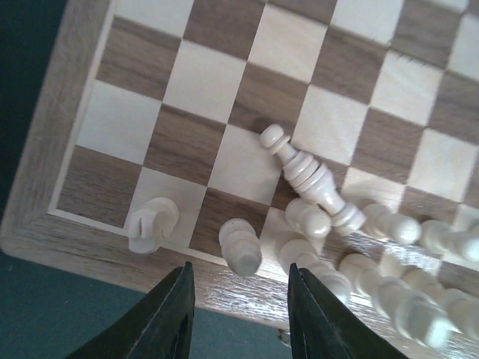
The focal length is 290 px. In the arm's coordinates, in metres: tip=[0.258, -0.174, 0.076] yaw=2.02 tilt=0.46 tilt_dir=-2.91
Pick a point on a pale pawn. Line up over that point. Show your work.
Pale pawn: at (398, 227)
Where the gripper would land: (242, 282)
Gap right in the image ≈ 0.063 m
Gap up in the image ≈ 0.015 m
Image right, in the arm's axes = (cos(yaw), sin(yaw)) = (cos(2.02), sin(2.02)) = (-0.434, 0.901)
Image up, in the arm's axes = (-sin(yaw), cos(yaw)) = (-0.901, -0.434)
Move = gap right × image right + gap up × image up = 0.063 × (-0.434, 0.901) + 0.015 × (-0.901, -0.434) = (-0.041, 0.050) m
New position = tip + move = (0.258, -0.174) + (-0.041, 0.050) = (0.217, -0.124) m
Distance to move = √((-0.041)² + 0.050²) = 0.065 m
Already lined up (within 0.02 m)? 0.065 ≥ 0.02, so no
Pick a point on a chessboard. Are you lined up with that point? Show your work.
Chessboard: at (370, 82)
Where the gripper would land: (242, 282)
Gap right in the image ≈ 0.063 m
Gap up in the image ≈ 0.081 m
Image right, in the arm's axes = (cos(yaw), sin(yaw)) = (cos(2.02), sin(2.02)) = (-0.434, 0.901)
Image up, in the arm's axes = (-sin(yaw), cos(yaw)) = (-0.901, -0.434)
Move = gap right × image right + gap up × image up = 0.063 × (-0.434, 0.901) + 0.081 × (-0.901, -0.434) = (-0.100, 0.022) m
New position = tip + move = (0.258, -0.174) + (-0.100, 0.022) = (0.158, -0.152) m
Distance to move = √((-0.100)² + 0.022²) = 0.102 m
Lined up (within 0.02 m)? 0.102 ≥ 0.02, so no
